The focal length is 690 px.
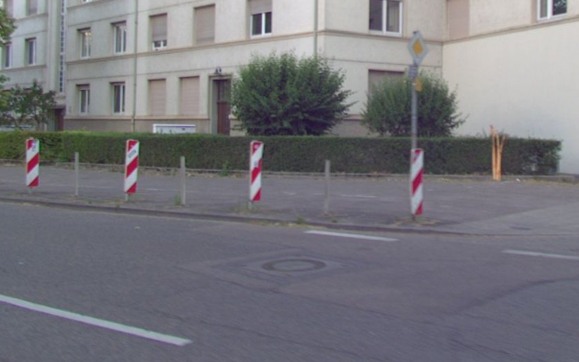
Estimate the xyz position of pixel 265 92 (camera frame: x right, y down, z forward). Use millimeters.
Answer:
(-699, -2593, 20701)

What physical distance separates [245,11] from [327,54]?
507cm

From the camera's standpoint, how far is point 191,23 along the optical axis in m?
30.7

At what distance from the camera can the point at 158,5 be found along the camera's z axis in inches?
1283

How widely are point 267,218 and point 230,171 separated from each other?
9.08m

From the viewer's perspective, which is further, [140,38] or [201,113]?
[140,38]

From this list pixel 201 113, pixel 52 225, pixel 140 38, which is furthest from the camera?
pixel 140 38

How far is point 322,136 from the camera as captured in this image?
18.8 meters

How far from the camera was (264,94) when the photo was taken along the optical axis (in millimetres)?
20741

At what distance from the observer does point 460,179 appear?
17.7 meters

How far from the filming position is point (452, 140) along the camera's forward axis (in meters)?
17.9

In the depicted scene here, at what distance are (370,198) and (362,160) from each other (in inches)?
189

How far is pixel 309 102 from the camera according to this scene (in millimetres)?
20749

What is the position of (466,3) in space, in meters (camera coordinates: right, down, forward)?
(6.79, -6.57, 25.28)

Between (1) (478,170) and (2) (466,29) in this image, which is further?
(2) (466,29)

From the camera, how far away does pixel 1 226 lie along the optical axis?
11116mm

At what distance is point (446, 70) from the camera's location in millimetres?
26260

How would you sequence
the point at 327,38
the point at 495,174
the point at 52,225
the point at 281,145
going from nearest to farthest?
the point at 52,225
the point at 495,174
the point at 281,145
the point at 327,38

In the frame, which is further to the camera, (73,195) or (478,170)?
(478,170)

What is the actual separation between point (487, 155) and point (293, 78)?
6.38m

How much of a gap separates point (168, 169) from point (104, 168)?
8.65 ft

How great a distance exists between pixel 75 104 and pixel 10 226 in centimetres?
2935

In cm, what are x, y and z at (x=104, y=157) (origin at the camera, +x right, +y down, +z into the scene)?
(-578, -78, 2257)
